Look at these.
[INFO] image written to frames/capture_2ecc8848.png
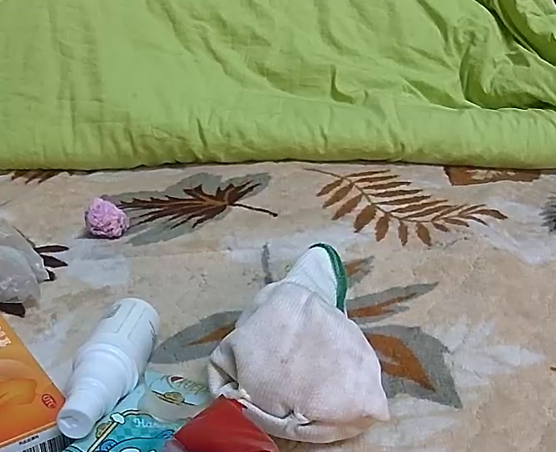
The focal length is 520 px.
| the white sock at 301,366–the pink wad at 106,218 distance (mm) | 230 |
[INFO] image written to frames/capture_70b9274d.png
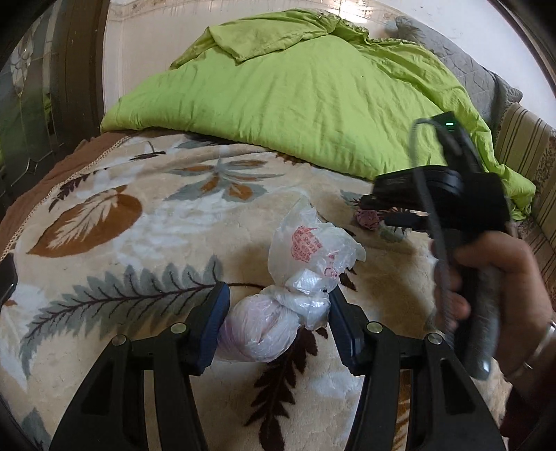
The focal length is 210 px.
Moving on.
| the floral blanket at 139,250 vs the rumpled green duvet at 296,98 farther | rumpled green duvet |
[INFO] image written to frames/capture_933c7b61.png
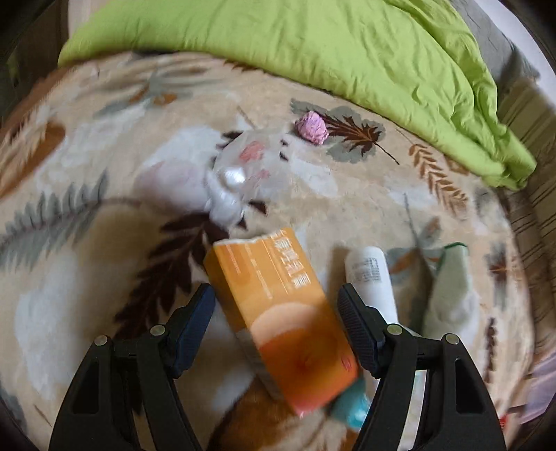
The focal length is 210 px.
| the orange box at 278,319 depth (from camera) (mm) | 97 |
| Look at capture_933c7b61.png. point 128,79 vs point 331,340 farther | point 128,79 |
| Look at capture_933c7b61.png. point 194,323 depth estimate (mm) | 83 |
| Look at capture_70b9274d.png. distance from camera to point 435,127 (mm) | 127 |
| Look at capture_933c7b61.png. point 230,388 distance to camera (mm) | 92 |
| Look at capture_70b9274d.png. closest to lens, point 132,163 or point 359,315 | point 359,315 |
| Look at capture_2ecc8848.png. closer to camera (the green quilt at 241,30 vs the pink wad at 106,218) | pink wad |
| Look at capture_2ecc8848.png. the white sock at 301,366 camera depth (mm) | 180 |
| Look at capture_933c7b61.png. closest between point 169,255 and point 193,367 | point 193,367 |
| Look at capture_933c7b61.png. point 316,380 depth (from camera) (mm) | 87 |
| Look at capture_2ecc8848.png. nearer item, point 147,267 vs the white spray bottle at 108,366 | white spray bottle at 108,366 |
